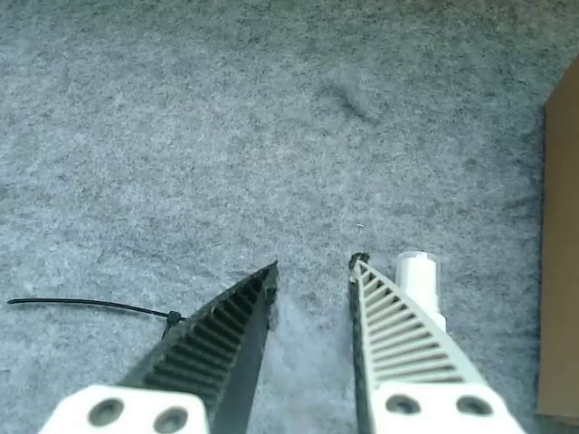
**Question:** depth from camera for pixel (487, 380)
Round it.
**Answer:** 16 cm

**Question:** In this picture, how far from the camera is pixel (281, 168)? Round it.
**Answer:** 20 cm

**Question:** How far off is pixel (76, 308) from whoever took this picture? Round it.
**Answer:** 18 cm

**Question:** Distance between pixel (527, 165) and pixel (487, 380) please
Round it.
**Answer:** 10 cm

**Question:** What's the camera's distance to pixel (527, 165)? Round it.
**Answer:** 20 cm

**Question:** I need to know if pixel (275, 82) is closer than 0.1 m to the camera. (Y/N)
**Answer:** N

